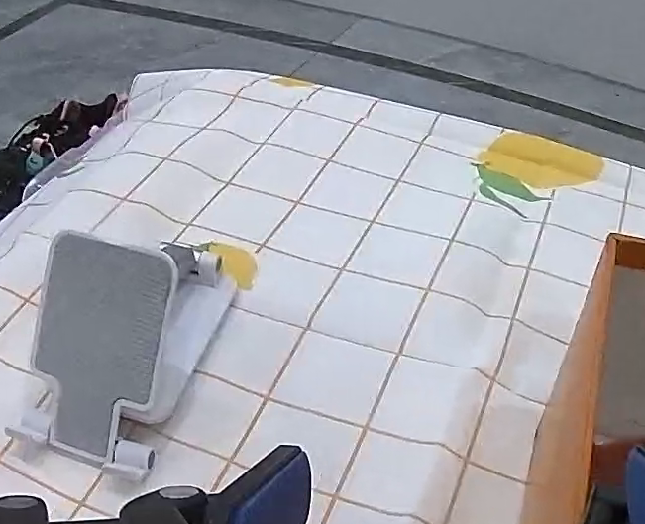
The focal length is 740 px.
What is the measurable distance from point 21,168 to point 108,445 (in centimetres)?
90.1

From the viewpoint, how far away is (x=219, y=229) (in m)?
0.411

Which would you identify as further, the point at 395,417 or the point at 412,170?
the point at 412,170

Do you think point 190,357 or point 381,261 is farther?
point 381,261

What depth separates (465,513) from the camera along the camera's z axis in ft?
0.928

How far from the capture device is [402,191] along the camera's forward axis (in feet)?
1.466

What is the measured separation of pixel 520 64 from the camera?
1.572 meters

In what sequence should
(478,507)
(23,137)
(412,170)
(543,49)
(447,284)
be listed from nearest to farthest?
(478,507)
(447,284)
(412,170)
(23,137)
(543,49)

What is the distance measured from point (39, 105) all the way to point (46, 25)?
40.3cm

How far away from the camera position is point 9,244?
0.398m

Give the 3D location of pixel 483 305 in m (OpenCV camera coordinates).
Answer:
(0.083, 0.023, 0.376)

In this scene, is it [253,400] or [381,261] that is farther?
[381,261]

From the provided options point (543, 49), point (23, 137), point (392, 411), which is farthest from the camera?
point (543, 49)

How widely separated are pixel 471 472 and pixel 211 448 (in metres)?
0.110

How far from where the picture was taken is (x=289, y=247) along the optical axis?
0.403 m

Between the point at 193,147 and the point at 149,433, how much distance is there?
222 mm

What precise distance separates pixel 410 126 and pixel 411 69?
3.480 feet

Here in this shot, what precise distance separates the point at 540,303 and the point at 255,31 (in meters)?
1.389

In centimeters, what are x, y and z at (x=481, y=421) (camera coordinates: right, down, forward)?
(7.0, 7.1, 32.0)

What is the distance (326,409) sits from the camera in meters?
0.321

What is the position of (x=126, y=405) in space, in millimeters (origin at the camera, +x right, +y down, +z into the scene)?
(-80, 56, 285)

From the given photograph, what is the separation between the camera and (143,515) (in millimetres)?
94

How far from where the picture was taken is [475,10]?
157.5 centimetres
